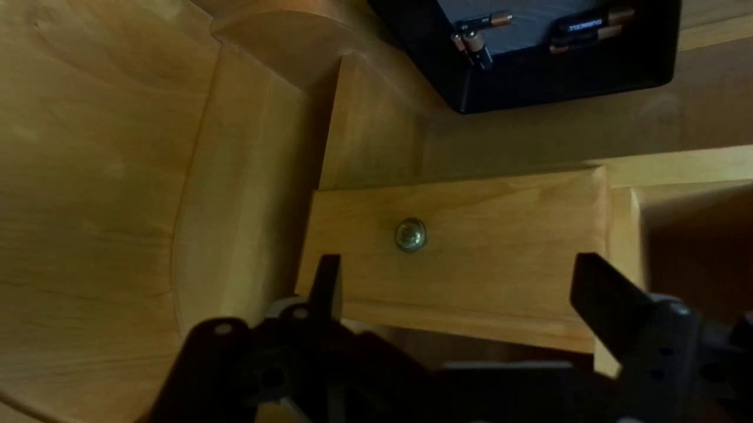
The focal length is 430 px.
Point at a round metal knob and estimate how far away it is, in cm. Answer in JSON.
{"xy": [411, 235], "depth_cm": 25.7}
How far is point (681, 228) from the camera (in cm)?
28.3
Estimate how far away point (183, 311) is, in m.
0.357
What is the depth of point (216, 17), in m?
0.391
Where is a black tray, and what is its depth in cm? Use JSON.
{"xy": [565, 88], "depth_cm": 35.0}
